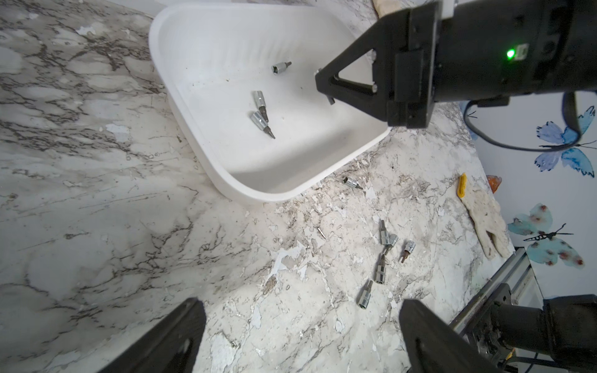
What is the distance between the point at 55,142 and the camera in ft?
0.497

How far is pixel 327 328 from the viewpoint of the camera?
22.3 centimetres

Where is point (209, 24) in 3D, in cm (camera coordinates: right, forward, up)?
(-8.0, 18.1, 13.5)

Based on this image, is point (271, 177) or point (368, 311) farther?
point (368, 311)

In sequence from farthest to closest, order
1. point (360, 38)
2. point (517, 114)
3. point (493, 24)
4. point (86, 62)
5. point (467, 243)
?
1. point (517, 114)
2. point (467, 243)
3. point (86, 62)
4. point (360, 38)
5. point (493, 24)

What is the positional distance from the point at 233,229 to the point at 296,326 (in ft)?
0.360

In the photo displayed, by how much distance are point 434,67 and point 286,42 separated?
0.643ft

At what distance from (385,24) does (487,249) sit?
1.695 ft

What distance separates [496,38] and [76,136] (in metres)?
0.279

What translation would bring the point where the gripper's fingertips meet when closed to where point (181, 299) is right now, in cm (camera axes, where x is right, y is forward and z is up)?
(-9.5, 7.0, -3.1)

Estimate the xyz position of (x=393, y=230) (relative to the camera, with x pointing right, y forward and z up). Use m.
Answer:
(0.141, 0.318, -0.057)

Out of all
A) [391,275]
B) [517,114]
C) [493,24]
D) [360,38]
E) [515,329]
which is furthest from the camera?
[517,114]

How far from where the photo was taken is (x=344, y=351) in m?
0.227

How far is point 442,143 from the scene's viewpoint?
0.477 meters

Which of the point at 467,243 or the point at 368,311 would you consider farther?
the point at 467,243

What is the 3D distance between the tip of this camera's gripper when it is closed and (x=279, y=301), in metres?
0.123

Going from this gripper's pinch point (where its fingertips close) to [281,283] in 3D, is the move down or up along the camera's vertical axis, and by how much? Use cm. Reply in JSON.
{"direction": "down", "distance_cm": 3.7}

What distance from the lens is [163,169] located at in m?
0.181

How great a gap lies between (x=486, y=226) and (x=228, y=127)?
0.562 meters

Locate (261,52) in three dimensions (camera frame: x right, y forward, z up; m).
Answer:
(-0.048, 0.250, 0.154)

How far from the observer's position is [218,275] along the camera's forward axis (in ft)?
0.602

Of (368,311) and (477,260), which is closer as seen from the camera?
(368,311)

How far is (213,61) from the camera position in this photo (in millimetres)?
216

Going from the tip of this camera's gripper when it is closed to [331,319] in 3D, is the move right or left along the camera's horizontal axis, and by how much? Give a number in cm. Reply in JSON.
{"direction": "right", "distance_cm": 3.3}

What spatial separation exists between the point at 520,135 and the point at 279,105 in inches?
26.25

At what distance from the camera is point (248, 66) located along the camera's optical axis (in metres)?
0.249

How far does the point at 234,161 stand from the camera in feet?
0.702
